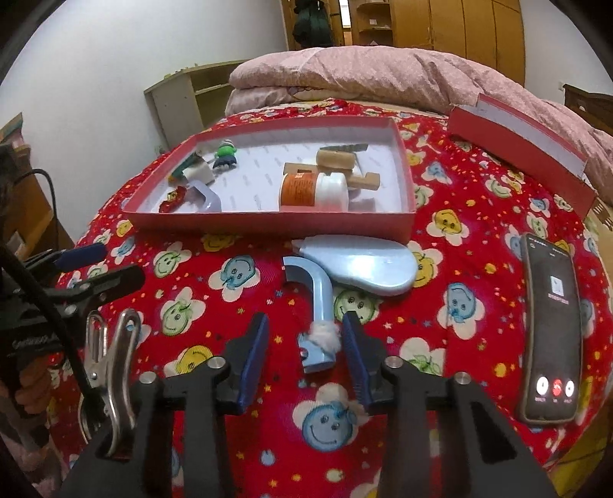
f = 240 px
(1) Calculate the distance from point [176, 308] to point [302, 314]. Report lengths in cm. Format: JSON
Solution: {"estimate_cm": 9.3}
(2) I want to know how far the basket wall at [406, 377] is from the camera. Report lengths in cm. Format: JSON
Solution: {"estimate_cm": null}
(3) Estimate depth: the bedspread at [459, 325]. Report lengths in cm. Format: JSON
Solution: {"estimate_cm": 11.4}
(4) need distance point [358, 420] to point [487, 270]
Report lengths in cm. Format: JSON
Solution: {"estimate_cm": 13.0}
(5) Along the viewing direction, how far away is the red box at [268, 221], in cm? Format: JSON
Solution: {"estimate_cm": 16.0}
